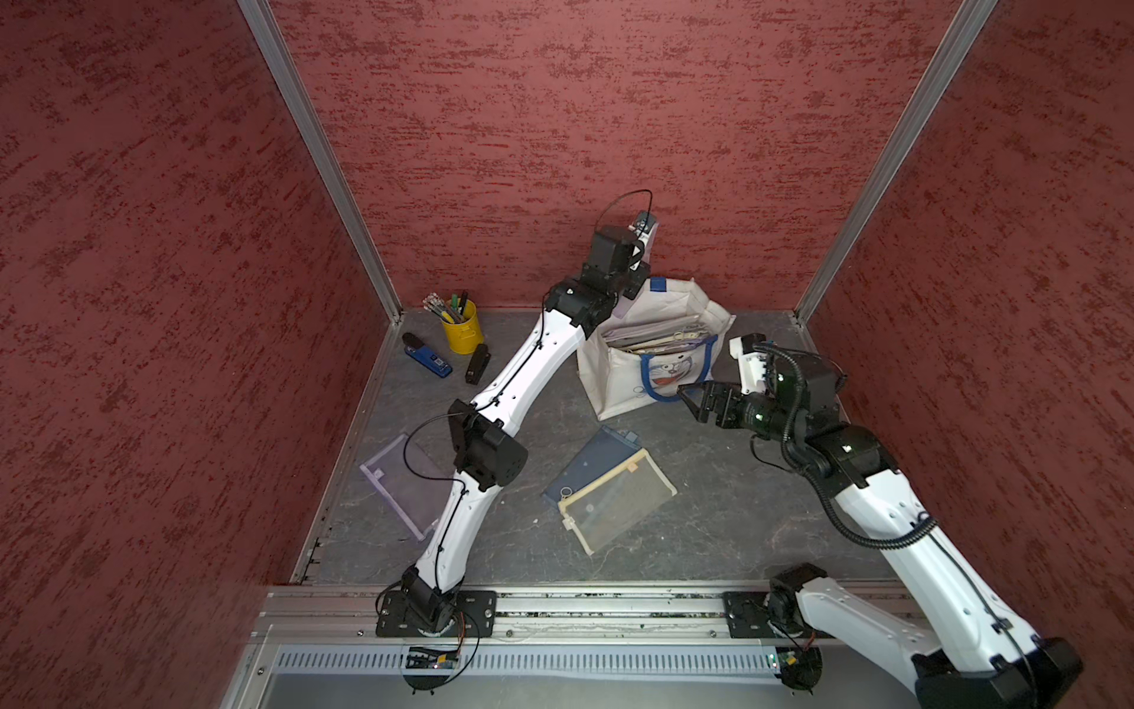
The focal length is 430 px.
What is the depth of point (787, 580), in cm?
66.8
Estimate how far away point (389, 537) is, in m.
0.836
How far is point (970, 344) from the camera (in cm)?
73.6
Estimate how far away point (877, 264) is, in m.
0.969
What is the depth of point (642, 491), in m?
0.904
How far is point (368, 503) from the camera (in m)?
0.881
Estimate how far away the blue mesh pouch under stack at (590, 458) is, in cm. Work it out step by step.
Actual size ≈ 22.7 cm
Edges: (546, 484), (633, 431)
Size in the image = √((633 − 546)² + (484 − 431)²) = 102 px
Depth = focal length × actual size ÷ size in the image = 430 × 22.7 ÷ 102 = 95.7 cm
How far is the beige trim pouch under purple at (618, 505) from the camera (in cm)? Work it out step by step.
Actual size ≈ 12.4 cm
Edges: (601, 478), (635, 532)
Size in the image = √((635 − 601)² + (532 − 478)²) = 64 px
Depth = focal length × actual size ÷ size in the image = 430 × 12.4 ÷ 64 = 83.3 cm
